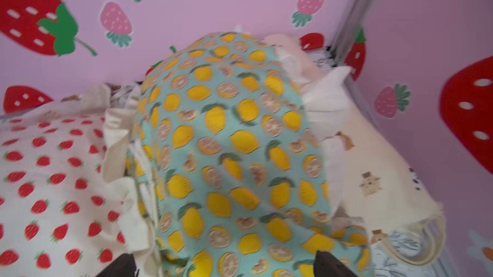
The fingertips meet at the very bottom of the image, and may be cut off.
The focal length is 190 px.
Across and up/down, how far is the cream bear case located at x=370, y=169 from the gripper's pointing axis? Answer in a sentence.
Move the gripper 21.3 centimetres right and 4.5 centimetres down.

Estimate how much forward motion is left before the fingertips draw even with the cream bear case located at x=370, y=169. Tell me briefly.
17.8 centimetres more.

